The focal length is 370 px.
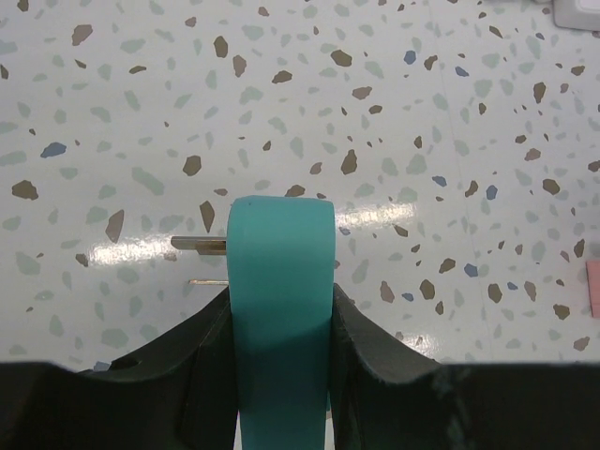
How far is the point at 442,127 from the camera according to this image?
1.178 feet

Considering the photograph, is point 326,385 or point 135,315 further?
point 135,315

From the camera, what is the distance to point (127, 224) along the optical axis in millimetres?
299

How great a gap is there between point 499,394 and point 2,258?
354mm

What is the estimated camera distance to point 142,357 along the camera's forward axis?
7.4 cm

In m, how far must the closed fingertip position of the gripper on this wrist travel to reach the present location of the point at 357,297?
0.191

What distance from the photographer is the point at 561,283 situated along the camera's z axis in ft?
1.202

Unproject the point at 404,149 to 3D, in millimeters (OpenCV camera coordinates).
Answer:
(94, -75, 350)

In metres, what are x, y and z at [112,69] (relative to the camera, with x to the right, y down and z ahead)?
(-0.165, -0.135, 0.309)

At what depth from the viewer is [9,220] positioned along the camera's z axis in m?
0.283

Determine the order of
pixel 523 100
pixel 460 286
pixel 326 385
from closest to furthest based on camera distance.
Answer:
pixel 326 385
pixel 460 286
pixel 523 100

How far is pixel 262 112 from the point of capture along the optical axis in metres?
0.328

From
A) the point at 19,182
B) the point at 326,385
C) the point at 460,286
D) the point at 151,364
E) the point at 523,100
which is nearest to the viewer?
the point at 151,364

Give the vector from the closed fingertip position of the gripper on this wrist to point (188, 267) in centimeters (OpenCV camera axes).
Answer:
(-8.9, 0.9, 15.6)

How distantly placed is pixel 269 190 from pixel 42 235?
184 millimetres

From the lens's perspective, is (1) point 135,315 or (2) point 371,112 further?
(2) point 371,112

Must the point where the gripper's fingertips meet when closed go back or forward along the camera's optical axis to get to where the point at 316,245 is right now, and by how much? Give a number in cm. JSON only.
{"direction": "back", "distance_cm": 4.1}

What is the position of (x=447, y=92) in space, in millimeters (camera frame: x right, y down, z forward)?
(142, -136, 364)

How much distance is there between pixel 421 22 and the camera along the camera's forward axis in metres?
0.367

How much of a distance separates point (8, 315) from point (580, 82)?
58.7 centimetres

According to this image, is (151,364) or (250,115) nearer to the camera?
(151,364)

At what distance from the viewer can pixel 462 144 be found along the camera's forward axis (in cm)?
36.1

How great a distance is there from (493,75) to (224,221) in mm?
312

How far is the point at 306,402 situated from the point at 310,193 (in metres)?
0.224

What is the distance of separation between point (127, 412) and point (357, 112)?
0.333 m

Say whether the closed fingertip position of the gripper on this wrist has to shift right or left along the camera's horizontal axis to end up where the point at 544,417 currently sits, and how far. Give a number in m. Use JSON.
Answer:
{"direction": "right", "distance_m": 0.028}

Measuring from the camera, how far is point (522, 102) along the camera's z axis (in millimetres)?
379
